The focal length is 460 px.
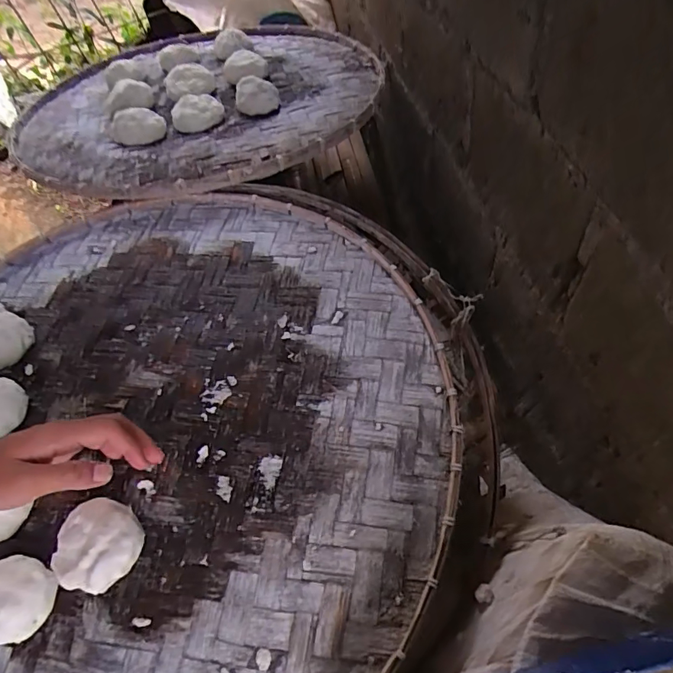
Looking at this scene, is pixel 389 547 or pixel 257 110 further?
pixel 257 110

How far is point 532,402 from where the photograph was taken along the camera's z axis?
0.715 m

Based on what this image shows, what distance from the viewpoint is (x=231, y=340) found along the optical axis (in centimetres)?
56.3

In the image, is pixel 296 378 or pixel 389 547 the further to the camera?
pixel 296 378

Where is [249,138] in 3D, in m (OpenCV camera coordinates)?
(-0.148, -0.338, 0.789)

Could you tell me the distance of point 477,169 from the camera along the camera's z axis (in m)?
0.720

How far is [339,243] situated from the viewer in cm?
64.2

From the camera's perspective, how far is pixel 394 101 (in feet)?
3.471

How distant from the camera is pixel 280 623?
41.1cm

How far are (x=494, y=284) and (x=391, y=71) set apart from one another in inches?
20.41

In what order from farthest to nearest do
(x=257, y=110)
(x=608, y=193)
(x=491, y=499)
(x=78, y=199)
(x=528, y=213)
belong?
(x=78, y=199) → (x=257, y=110) → (x=528, y=213) → (x=491, y=499) → (x=608, y=193)

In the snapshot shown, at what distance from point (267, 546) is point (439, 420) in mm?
217

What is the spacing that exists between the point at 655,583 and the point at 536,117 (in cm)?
47.7

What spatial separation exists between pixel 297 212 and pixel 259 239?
0.068 meters

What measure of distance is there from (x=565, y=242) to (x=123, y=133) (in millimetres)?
717

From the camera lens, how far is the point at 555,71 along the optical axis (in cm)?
48.4

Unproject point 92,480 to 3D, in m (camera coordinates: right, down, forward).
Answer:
(-0.196, 0.116, 0.372)

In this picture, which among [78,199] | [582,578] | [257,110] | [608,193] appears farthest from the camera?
[78,199]

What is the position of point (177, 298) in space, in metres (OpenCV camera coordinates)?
(-0.206, -0.049, 0.599)

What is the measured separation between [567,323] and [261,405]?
38.2 cm

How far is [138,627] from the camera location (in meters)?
0.417

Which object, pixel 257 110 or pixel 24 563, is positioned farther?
pixel 257 110

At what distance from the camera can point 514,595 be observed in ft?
1.371
